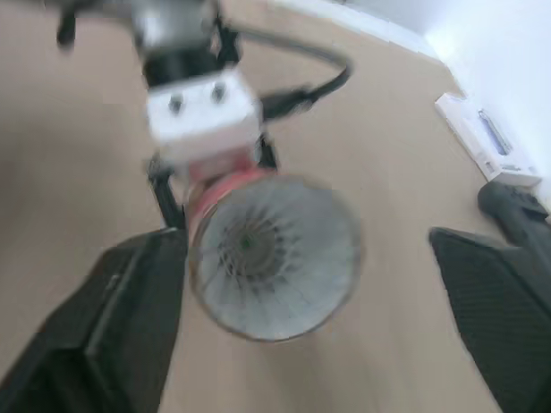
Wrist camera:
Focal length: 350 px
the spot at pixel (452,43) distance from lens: 0.810 metres
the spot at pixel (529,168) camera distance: 0.615 metres
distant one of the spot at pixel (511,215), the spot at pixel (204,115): the spot at pixel (511,215)
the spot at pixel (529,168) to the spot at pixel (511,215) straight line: 0.187 metres
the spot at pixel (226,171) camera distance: 0.172 metres
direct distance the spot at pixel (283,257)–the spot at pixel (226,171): 0.049 metres
